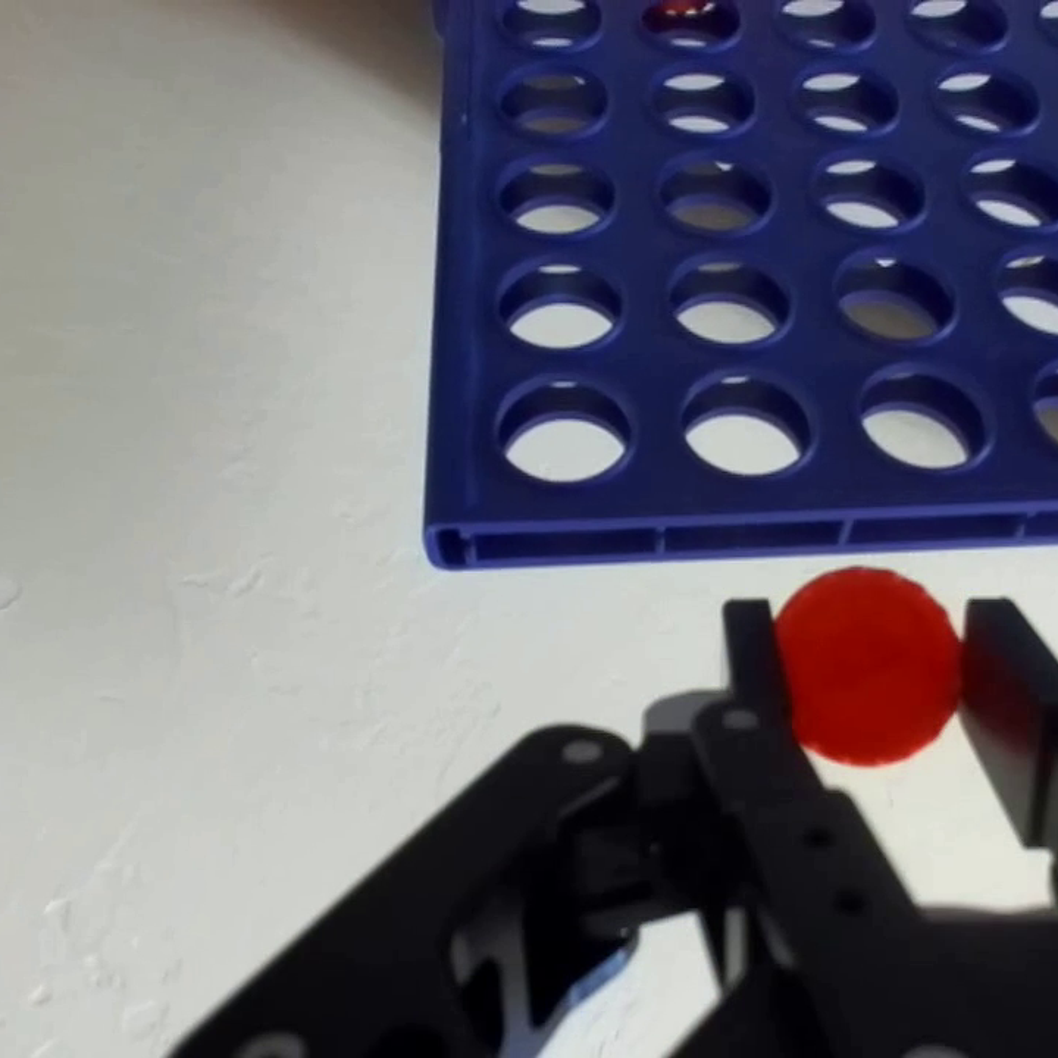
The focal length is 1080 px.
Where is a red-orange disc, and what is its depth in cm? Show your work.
Pixel: (867, 675)
Edges: (855, 568), (891, 763)
Size in pixels = √((891 − 855)² + (763 − 568)²) = 198 px
True size ≈ 3.0 cm
Depth = focal length × true size ÷ size in pixels = 1080 × 3.0 ÷ 198 = 16.4 cm
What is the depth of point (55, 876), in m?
0.23
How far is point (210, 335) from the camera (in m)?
0.31
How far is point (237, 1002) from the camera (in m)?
0.08
